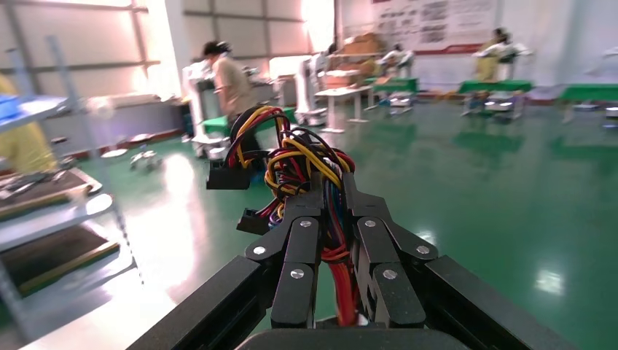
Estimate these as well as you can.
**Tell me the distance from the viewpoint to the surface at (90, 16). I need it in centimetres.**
About 547.0 centimetres

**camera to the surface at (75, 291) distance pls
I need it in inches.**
About 60.2 inches

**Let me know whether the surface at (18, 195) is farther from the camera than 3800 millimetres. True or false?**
False

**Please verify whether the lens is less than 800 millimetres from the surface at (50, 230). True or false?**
False

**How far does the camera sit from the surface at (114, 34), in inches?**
About 227.8 inches

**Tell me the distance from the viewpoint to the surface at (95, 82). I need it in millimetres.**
About 5736 millimetres

